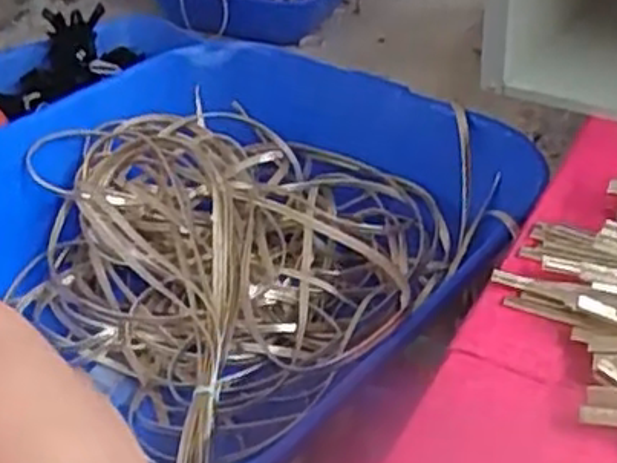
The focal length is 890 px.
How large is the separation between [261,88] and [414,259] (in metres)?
0.318

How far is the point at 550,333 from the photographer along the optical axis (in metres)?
0.479

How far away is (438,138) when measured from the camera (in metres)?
1.019

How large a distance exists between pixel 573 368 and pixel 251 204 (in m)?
0.590

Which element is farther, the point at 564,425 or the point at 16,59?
the point at 16,59

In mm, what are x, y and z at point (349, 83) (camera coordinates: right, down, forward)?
(50, -179, 1079)

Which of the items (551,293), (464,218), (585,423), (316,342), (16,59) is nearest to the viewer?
(585,423)

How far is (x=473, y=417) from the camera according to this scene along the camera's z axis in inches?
17.31

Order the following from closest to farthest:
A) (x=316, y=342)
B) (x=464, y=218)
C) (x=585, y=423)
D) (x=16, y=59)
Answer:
(x=585, y=423)
(x=316, y=342)
(x=464, y=218)
(x=16, y=59)

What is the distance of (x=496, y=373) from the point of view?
0.462 m

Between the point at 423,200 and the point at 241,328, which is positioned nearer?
the point at 241,328

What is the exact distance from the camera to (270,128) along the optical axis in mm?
1144

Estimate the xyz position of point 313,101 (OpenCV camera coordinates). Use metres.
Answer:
(0.006, -0.161, 1.111)

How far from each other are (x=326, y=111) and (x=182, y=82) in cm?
20.0

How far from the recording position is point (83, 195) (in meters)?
0.927

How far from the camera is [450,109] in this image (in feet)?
3.282

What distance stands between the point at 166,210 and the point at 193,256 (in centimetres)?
8.0

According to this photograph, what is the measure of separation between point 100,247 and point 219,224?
0.136m

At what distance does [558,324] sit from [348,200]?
1.878 ft

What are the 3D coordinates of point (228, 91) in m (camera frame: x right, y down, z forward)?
(-0.102, -0.180, 1.148)

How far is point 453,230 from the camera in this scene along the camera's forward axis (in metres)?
1.005

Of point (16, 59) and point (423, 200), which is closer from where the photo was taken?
point (423, 200)

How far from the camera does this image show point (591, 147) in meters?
0.648
